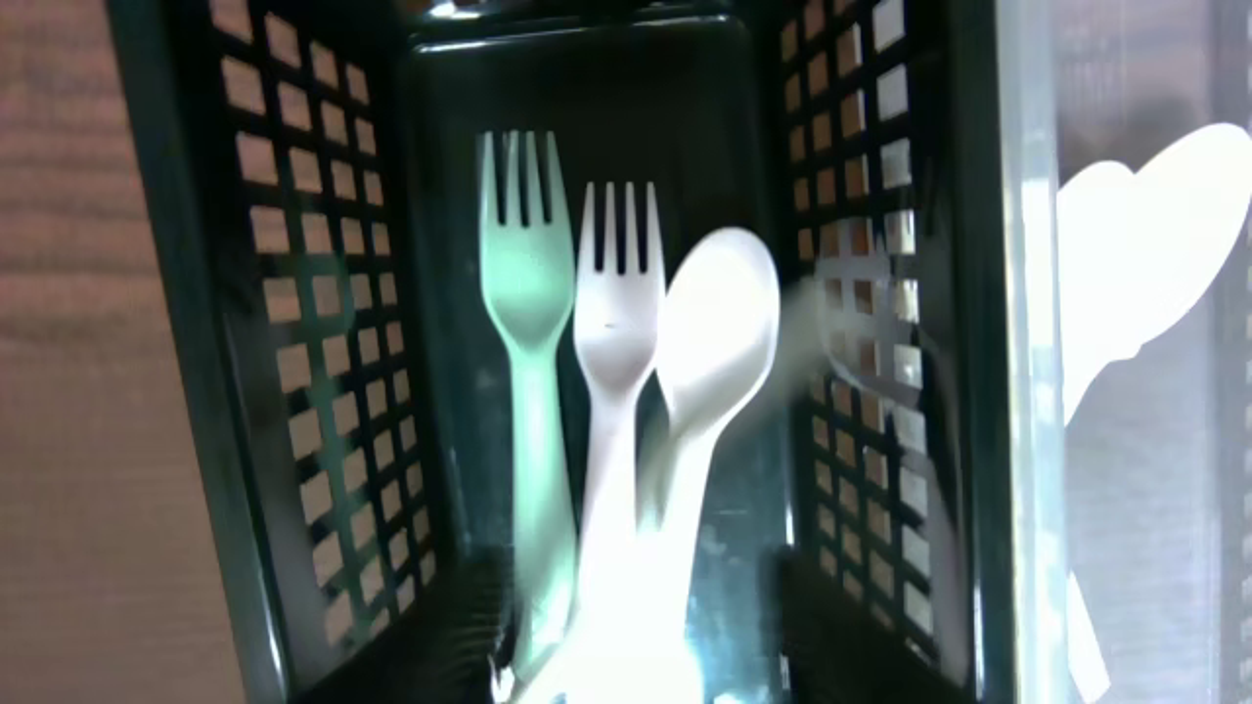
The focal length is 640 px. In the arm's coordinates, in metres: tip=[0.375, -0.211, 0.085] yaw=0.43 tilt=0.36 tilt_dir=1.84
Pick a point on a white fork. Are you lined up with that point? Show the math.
White fork: at (619, 300)
Spot straight below the gripper: (610, 452)
Offset right in the picture ≈ 0.002 m
Offset up in the picture ≈ 0.040 m
Picture right, in the arm's axes = (cos(yaw), sin(yaw)) = (cos(0.43), sin(0.43)) = (0.909, 0.417)
Picture up, in the arm's axes = (-sin(yaw), cos(yaw)) = (-0.417, 0.909)
Move = offset right × picture right + offset up × picture up = 0.002 × (0.909, 0.417) + 0.040 × (-0.417, 0.909) = (-0.015, 0.037) m
Target = tip + move = (0.375, -0.211) + (-0.015, 0.037) = (0.360, -0.174) m
Distance to move = √((-0.015)² + 0.037²) = 0.040 m
Lined up (within 0.02 m)? 0.040 ≥ 0.02, so no
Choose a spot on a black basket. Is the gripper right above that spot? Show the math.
Black basket: at (310, 100)
Spot straight below the gripper: (610, 452)
Offset right in the picture ≈ -0.062 m
Offset up in the picture ≈ 0.080 m
Picture right, in the arm's axes = (cos(yaw), sin(yaw)) = (cos(0.43), sin(0.43)) = (0.909, 0.417)
Picture up, in the arm's axes = (-sin(yaw), cos(yaw)) = (-0.417, 0.909)
Move = offset right × picture right + offset up × picture up = -0.062 × (0.909, 0.417) + 0.080 × (-0.417, 0.909) = (-0.090, 0.047) m
Target = tip + move = (0.375, -0.211) + (-0.090, 0.047) = (0.285, -0.164) m
Distance to move = √((-0.090)² + 0.047²) = 0.102 m
Lined up (within 0.02 m)? 0.102 ≥ 0.02, so no
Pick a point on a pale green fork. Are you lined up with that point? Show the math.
Pale green fork: at (523, 251)
Spot straight below the gripper: (610, 452)
Offset right in the picture ≈ -0.024 m
Offset up in the picture ≈ 0.053 m
Picture right, in the arm's axes = (cos(yaw), sin(yaw)) = (cos(0.43), sin(0.43)) = (0.909, 0.417)
Picture up, in the arm's axes = (-sin(yaw), cos(yaw)) = (-0.417, 0.909)
Move = offset right × picture right + offset up × picture up = -0.024 × (0.909, 0.417) + 0.053 × (-0.417, 0.909) = (-0.044, 0.038) m
Target = tip + move = (0.375, -0.211) + (-0.044, 0.038) = (0.331, -0.173) m
Distance to move = √((-0.044)² + 0.038²) = 0.058 m
Lined up (within 0.02 m)? 0.058 ≥ 0.02, so no
